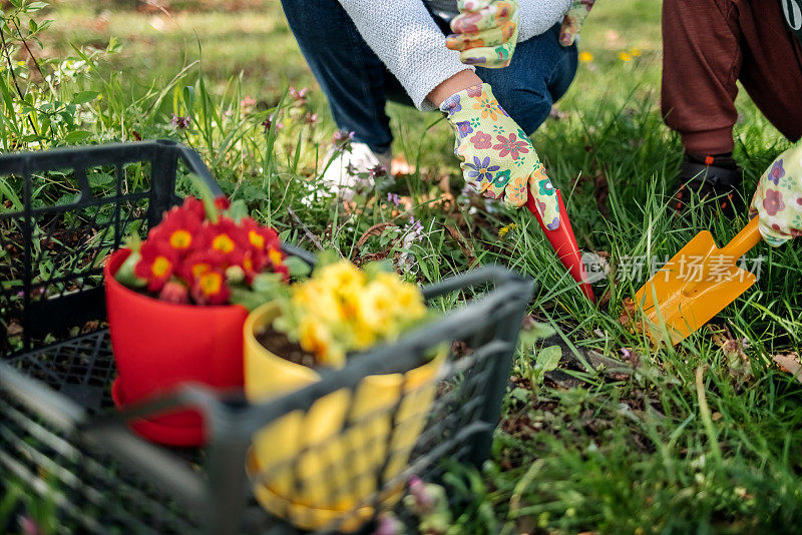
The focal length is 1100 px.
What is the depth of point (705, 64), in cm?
133.4
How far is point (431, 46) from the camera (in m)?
1.178
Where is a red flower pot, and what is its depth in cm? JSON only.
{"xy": [169, 354], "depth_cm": 91.2}
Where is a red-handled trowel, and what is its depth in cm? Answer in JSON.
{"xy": [564, 244], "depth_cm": 123.3}
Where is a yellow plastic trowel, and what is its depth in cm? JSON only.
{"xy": [696, 284], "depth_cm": 122.8}
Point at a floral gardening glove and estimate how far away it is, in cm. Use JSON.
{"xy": [498, 152], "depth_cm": 116.4}
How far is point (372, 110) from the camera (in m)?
1.449
